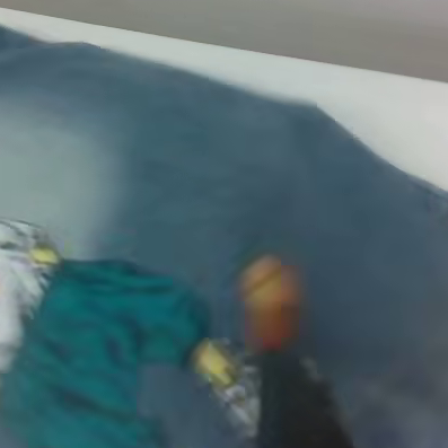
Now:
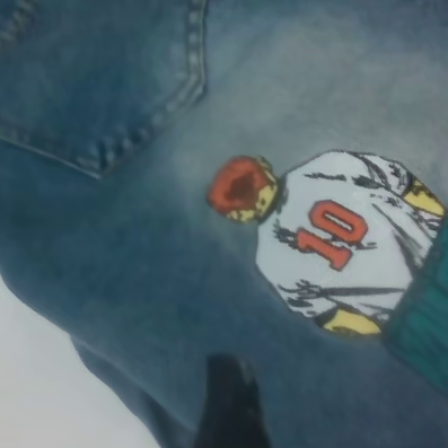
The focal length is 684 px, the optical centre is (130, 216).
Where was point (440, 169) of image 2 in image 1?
[69, 229]
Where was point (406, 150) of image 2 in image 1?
[46, 215]
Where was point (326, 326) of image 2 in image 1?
out of view
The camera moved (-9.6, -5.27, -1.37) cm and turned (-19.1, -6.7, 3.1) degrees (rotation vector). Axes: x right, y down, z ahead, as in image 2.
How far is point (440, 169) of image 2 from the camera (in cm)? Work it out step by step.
Same point in image 1: (69, 229)
Lens distortion: small
Corrected for the turn = (69, 229) rotated by (19.1, 6.7, -3.1) degrees = (143, -5)
Parallax in x = 143 - 440 = -297 px
Pixels from centre = 143 - 130 = 13 px
Depth = (focal length * move right - pixels from centre * move ahead) / parallax = (684 * (-9.6) - 13 * (-1.37)) / (-297) = (-6566.4 - (-17.81)) / (-297) = -6548.59 / (-297) = 22.0 cm
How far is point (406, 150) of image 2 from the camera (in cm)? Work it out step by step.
Same point in image 1: (46, 215)
Lens distortion: small
Corrected for the turn = (46, 215) rotated by (19.1, 6.7, -3.1) degrees = (118, -18)
Parallax in x = 118 - 406 = -288 px
Pixels from centre = 118 - 130 = -12 px
Depth = (focal length * move right - pixels from centre * move ahead) / parallax = (684 * (-9.6) - (-12) * (-1.37)) / (-288) = (-6566.4 - 16.44) / (-288) = -6582.84 / (-288) = 22.9 cm
